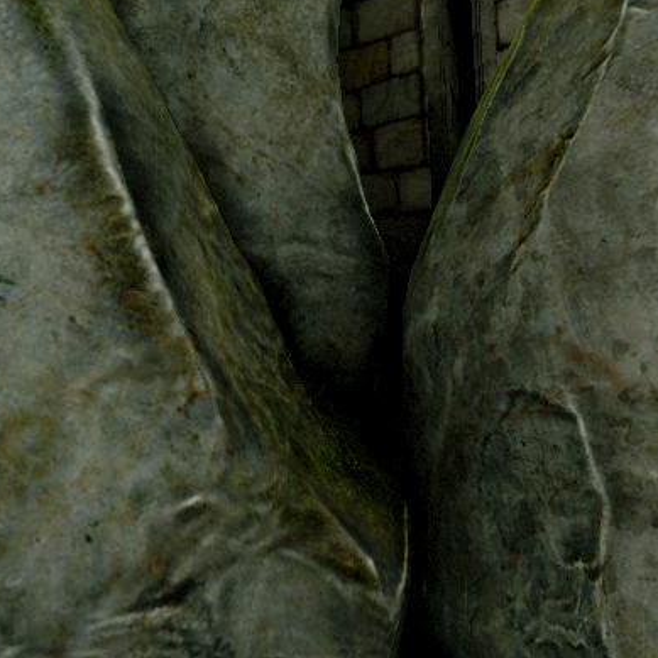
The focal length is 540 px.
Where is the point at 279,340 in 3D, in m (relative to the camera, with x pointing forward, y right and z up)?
(2.01, -0.19, -0.04)

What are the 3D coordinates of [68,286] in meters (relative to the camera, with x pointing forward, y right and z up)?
(1.17, -0.60, 0.10)

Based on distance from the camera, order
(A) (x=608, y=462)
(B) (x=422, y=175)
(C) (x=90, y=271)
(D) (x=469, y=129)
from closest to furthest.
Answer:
(C) (x=90, y=271) < (A) (x=608, y=462) < (D) (x=469, y=129) < (B) (x=422, y=175)

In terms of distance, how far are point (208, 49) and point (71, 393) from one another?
159 centimetres

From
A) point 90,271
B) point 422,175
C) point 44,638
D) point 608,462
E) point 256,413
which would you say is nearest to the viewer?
point 44,638

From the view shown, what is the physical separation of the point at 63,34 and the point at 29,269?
0.63 metres

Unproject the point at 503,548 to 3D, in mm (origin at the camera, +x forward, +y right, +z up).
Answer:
(1600, 463, -603)

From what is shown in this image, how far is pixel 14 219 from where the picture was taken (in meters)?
1.17

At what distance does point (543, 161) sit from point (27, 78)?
4.45 ft

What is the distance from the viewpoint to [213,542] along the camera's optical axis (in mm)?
1213

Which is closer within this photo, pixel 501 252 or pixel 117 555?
pixel 117 555

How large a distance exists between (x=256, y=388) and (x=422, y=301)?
2.37 feet

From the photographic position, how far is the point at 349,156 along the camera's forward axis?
94.6 inches

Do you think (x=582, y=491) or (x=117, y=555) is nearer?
(x=117, y=555)

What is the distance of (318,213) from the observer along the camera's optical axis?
7.74ft

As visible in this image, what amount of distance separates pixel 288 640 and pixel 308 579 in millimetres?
140

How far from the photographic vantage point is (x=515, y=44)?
1771mm

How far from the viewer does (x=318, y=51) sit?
2315 millimetres

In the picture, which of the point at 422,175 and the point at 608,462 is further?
the point at 422,175

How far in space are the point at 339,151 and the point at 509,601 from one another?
1.77m

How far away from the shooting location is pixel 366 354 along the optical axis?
2.52 meters

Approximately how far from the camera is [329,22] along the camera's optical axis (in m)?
2.37

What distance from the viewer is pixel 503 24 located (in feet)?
10.6
